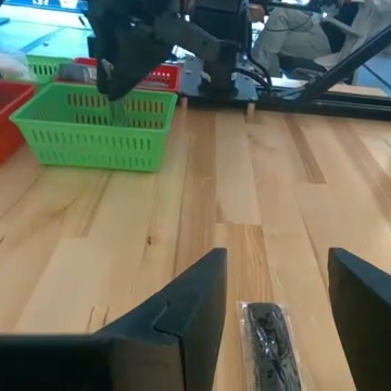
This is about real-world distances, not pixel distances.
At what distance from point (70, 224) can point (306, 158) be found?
291 millimetres

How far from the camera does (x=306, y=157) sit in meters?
0.451

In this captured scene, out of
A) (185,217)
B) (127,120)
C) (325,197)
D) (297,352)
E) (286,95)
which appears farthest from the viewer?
(286,95)

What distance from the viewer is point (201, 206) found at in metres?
0.358

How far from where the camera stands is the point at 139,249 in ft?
1.007

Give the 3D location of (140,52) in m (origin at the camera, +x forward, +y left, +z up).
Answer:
(0.344, 0.050, 0.135)

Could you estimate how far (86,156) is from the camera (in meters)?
0.395

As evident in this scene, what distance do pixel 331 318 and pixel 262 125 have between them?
1.126ft

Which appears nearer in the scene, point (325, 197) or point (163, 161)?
point (325, 197)

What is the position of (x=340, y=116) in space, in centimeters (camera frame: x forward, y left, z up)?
(57.2, -24.8, 13.5)

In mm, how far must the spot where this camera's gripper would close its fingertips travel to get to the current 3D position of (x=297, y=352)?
155

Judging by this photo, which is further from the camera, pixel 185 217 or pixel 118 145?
pixel 118 145

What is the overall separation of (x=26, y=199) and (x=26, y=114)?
0.094m

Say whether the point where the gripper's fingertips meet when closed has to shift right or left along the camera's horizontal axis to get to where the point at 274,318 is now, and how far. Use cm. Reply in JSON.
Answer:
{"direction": "right", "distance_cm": 3.0}

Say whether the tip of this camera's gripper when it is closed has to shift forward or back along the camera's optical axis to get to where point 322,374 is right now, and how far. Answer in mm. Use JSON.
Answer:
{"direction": "forward", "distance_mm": 109}

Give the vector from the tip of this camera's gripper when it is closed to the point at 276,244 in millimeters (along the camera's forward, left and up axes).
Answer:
(208, -47, -25)

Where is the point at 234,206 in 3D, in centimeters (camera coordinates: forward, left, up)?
(35.9, -4.0, -1.2)

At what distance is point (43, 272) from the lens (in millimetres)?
285

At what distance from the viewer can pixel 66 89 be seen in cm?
45.8

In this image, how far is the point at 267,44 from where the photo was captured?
1.898 m

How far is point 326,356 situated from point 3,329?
212mm

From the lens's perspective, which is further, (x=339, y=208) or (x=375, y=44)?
(x=375, y=44)

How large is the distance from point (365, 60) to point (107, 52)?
385 mm

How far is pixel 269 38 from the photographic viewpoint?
6.165 feet

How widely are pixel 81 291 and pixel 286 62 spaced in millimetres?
2035

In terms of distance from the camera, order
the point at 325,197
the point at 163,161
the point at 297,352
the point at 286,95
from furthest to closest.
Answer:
the point at 286,95, the point at 163,161, the point at 325,197, the point at 297,352

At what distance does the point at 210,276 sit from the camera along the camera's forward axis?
83 mm
